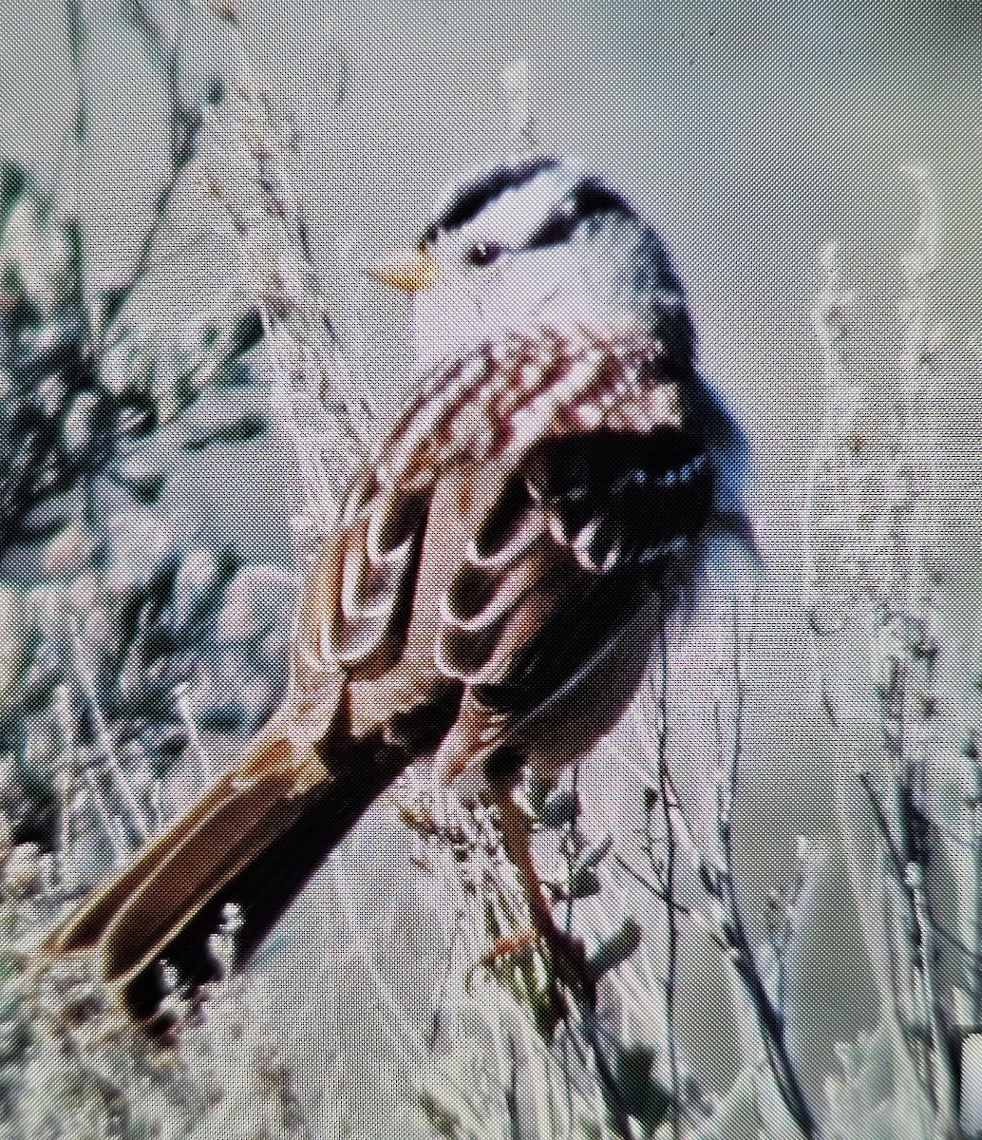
**Say whether the bird at <469, 564> is located less than 300 mm from the camera that shot this.**
Yes

**What's the range from the camera to the spot at pixel <888, 558>? In millimeters, please.**
About 275 mm.

**Estimate the camera's range to the spot at pixel <784, 864>. In millimeters, please.**
Its depth is about 267 mm.

**Find the distance between the spot at pixel <526, 753> and the bird at <469, 564>. In millimeters, please.**
My estimate is 30 mm.

**The spot at pixel <526, 753> — depth? In millimeters, please.**
Close to 258 mm.

